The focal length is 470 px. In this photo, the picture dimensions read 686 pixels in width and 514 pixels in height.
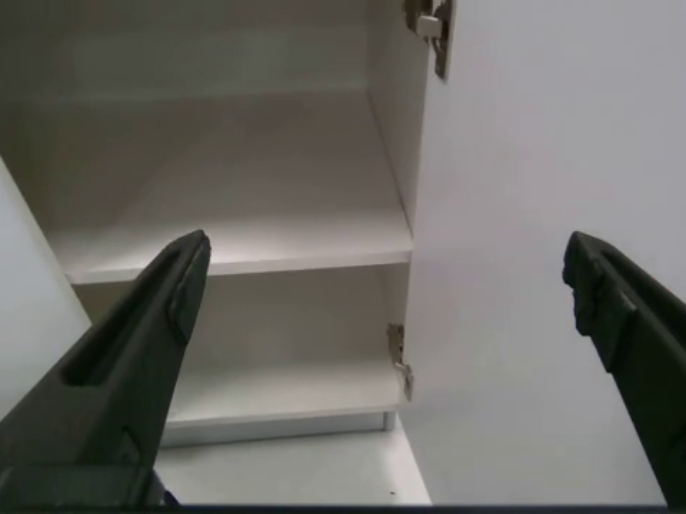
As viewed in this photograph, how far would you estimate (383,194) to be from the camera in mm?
562

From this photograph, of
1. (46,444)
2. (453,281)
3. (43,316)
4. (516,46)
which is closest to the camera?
(46,444)

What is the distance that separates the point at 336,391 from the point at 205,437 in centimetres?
23.7

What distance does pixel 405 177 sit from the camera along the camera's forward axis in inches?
19.97

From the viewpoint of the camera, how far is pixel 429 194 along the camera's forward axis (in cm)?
40.3

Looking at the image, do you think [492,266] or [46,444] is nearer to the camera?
[46,444]

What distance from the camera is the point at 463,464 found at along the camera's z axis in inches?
16.79

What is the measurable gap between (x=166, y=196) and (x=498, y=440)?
46.1 cm

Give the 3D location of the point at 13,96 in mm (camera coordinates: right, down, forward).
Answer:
(-565, -276, 805)

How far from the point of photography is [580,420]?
0.234 meters

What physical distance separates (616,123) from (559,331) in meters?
0.110

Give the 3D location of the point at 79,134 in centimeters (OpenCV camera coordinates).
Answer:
(-40.3, -18.6, 71.5)

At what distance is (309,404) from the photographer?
26.05 inches

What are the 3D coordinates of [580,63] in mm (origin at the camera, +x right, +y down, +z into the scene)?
(101, -82, 194)

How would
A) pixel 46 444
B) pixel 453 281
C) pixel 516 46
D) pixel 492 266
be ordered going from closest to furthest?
pixel 46 444 < pixel 516 46 < pixel 492 266 < pixel 453 281

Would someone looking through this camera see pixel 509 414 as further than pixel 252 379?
No

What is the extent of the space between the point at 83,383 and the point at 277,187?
1.691ft

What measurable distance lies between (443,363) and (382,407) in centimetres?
25.2

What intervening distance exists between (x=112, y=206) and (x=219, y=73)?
355mm

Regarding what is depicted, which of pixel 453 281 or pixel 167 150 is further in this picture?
pixel 167 150

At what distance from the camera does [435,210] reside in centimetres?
39.7

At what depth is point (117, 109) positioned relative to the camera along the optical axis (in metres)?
0.778

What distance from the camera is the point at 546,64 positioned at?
216 millimetres
